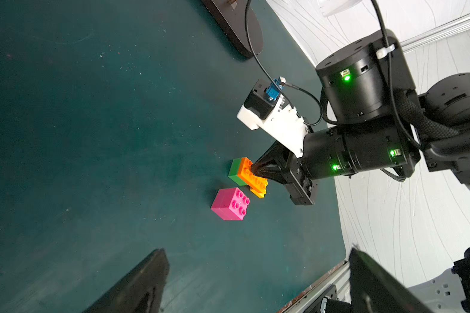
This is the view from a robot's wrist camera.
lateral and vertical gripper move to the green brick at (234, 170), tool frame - left by 1.6 inches, down by 3.3 inches
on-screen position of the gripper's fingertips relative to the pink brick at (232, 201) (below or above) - below
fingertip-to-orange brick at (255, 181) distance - 8.6 inches
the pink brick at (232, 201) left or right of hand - left
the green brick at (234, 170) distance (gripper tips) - 8.8 inches
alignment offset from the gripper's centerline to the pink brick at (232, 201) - left by 1.5 inches, down by 3.6 inches
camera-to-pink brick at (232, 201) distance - 10.4 inches
